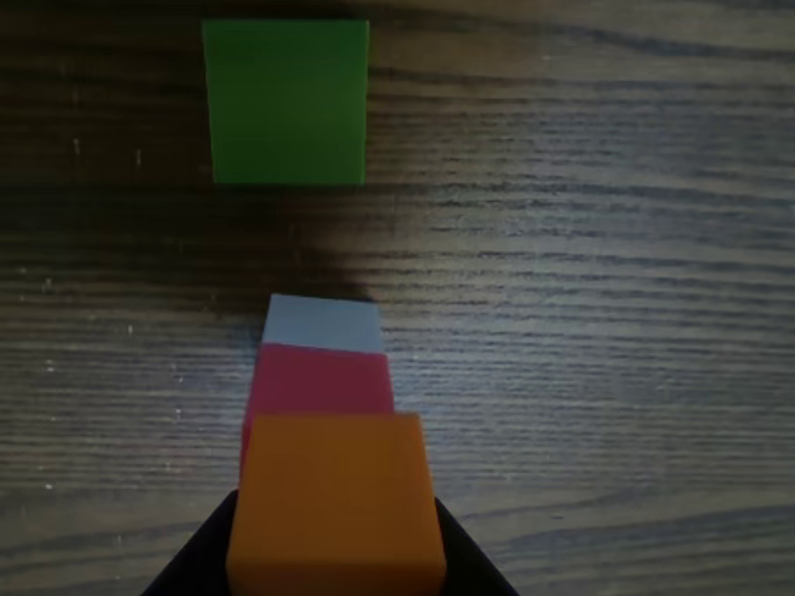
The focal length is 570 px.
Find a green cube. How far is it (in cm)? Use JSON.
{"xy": [285, 64], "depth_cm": 9.0}
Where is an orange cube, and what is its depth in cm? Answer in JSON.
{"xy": [335, 547], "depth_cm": 7.2}
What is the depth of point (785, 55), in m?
0.12
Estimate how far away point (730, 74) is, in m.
0.12
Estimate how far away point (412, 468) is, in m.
0.08
